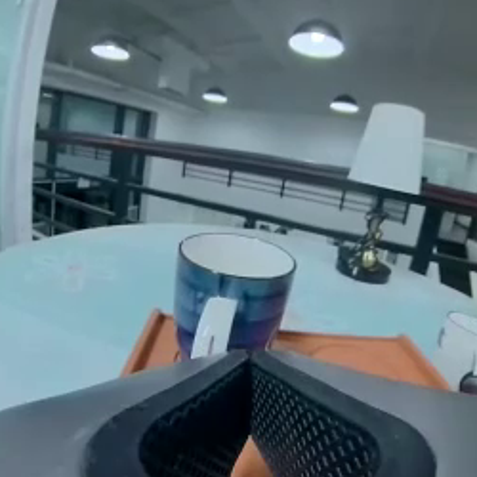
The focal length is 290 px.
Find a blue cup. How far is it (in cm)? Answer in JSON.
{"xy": [231, 279], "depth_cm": 14.8}
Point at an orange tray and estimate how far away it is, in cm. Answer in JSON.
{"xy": [384, 357], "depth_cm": 22.3}
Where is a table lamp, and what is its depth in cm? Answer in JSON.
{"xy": [394, 140], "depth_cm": 52.7}
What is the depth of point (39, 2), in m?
1.196
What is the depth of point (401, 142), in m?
0.523
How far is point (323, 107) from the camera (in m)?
5.395
